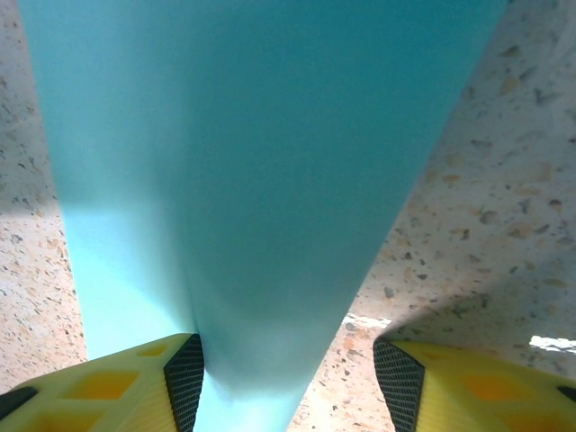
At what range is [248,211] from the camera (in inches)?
3.14

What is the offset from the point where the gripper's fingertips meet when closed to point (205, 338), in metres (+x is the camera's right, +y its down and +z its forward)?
(-0.027, 0.002, 0.016)

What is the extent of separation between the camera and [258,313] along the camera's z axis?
0.10 metres

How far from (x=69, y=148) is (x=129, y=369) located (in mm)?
58

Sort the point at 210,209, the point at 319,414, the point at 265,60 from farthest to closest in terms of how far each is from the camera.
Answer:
the point at 319,414
the point at 210,209
the point at 265,60

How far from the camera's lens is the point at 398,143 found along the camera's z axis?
62 millimetres

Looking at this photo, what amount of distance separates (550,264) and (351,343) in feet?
0.16

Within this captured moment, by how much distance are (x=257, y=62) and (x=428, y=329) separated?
0.224ft

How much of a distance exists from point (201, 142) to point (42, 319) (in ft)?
0.42

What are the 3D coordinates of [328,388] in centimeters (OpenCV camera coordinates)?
(1.2, 5.1, 10.6)

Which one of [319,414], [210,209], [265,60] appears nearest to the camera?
[265,60]

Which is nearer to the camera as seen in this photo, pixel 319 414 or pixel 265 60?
pixel 265 60

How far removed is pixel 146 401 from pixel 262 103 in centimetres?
5.7

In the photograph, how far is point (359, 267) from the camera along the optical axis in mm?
79

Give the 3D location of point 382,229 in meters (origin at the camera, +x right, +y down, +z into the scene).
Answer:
(0.019, 0.002, 0.072)

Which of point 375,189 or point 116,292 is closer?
point 375,189

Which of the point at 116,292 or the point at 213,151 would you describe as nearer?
the point at 213,151

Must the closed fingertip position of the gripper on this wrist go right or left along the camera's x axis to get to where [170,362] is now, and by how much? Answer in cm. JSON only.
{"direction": "left", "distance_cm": 2.6}

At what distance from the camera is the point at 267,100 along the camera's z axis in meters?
0.07

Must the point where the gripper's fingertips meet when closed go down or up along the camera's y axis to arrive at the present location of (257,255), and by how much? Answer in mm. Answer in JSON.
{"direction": "up", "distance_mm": 26}

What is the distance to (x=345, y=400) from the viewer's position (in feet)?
0.35

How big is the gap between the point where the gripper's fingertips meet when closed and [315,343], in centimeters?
0.7

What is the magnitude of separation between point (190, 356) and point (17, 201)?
0.08m

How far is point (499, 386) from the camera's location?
6.5cm

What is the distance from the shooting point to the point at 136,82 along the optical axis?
0.240 ft

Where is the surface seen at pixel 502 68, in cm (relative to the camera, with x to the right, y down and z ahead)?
(3.2, -2.2, 5.2)

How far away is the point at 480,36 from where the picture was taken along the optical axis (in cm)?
5.0
